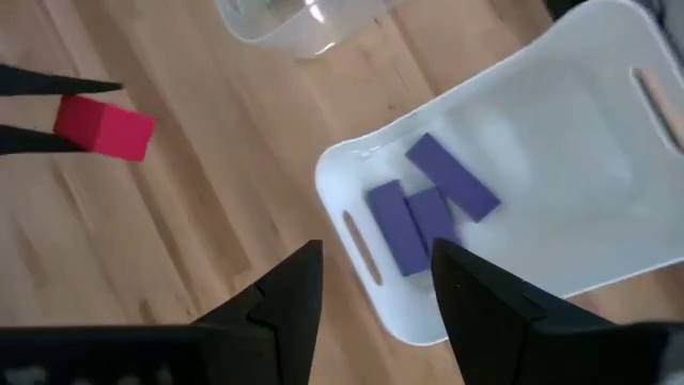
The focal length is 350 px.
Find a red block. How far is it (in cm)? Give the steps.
Location: (110, 129)
Edge pixels: (97, 152), (110, 103)
Span in the image = sqrt((110 - 97)^2 + (152 - 103)^2) = 51 px
Actual span: about 3.3 cm
Depth = focal length * actual span / span in the image = 350 * 3.3 / 51 = 22.6 cm
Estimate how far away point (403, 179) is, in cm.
28.4
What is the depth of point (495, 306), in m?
0.07
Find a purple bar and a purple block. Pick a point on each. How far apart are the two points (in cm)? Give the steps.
Purple bar: at (429, 208), depth: about 26.8 cm
Purple block: at (460, 185), depth: about 25.8 cm
Difference across the image: about 2.7 cm
Depth difference = 26.8 - 25.8 = 1.0 cm
Straight-line distance = sqrt(difference across the image^2 + depth difference^2) = sqrt(2.7^2 + 1.0^2) = 2.9 cm
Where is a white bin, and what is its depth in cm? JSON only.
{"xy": [549, 126], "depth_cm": 24.9}
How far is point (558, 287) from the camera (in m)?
0.20
